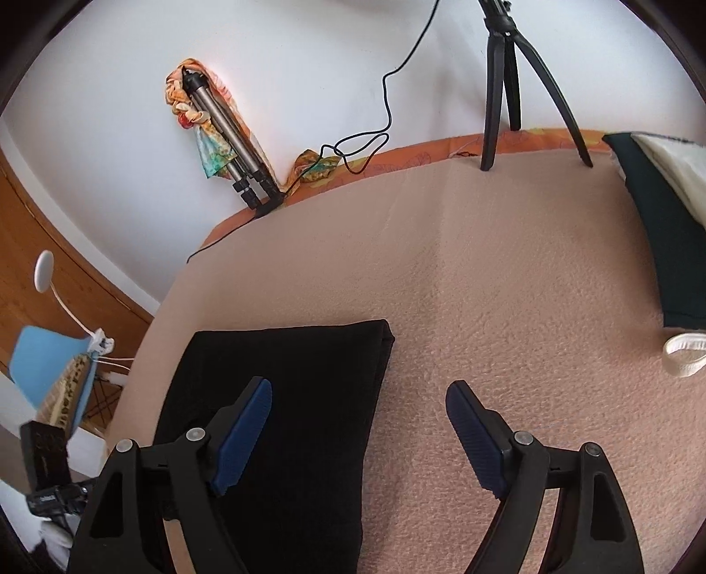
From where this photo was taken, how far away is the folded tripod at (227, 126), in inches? approximately 13.7 inches
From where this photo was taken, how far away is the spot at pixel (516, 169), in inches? approximately 9.2 inches
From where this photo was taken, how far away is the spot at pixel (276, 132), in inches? approximately 15.8 inches
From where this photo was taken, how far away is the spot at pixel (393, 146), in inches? approximately 15.3 inches
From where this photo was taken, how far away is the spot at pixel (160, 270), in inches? approximately 40.2 inches
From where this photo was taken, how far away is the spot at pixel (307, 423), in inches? approximately 6.8 inches
